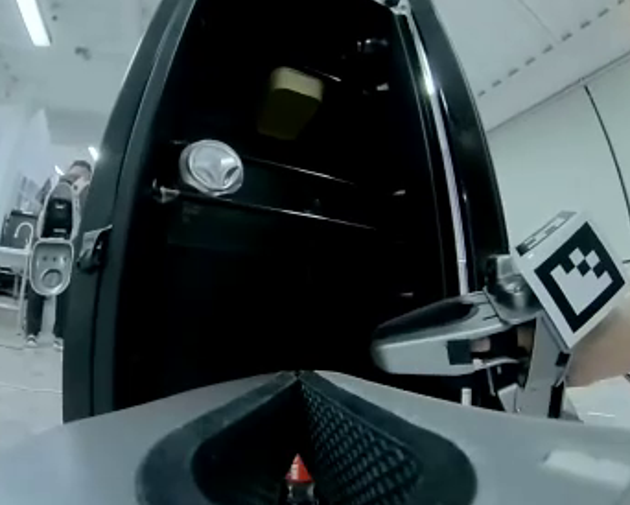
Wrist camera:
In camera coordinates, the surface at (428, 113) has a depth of 0.3 m.
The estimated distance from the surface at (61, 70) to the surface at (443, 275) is 3.6 m.
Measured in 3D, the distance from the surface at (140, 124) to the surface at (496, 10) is 3.2 m.
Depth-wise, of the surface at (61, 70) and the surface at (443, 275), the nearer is the surface at (443, 275).
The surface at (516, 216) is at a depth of 3.0 m.
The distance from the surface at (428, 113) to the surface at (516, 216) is 3.5 m.
